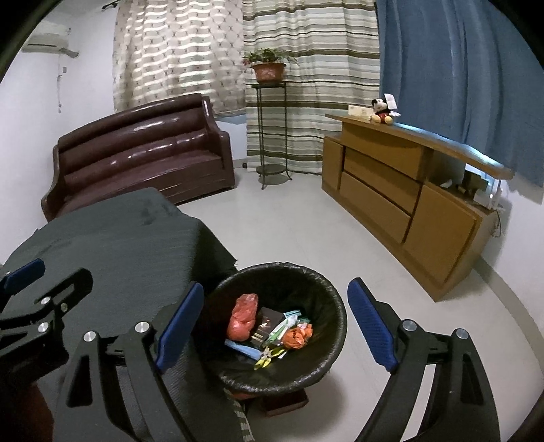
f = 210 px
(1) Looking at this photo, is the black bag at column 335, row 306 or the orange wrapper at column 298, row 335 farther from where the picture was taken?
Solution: The orange wrapper.
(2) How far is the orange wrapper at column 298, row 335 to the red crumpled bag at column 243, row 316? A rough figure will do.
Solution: 106mm.
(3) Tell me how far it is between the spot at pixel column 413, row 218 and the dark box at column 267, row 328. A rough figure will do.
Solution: 862mm.
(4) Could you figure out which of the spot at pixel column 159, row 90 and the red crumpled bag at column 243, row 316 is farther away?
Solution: The spot at pixel column 159, row 90.
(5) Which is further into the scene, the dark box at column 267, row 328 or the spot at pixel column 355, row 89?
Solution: The spot at pixel column 355, row 89.
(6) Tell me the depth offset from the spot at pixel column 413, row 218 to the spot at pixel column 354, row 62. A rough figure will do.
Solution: 444mm.
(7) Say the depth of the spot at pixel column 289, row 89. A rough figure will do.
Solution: 1669mm.
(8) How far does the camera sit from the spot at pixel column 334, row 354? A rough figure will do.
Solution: 230mm.
